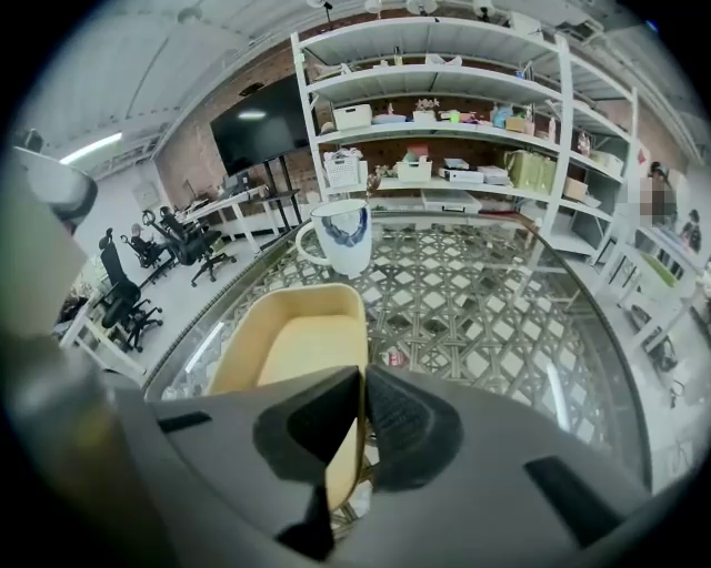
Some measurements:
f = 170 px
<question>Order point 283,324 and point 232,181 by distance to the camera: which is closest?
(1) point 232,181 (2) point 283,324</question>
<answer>2</answer>
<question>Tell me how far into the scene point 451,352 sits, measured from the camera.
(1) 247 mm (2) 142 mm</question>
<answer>2</answer>
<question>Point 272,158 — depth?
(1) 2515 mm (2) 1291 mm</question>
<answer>2</answer>
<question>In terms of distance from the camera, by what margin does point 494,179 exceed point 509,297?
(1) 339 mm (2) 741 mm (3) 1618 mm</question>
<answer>2</answer>
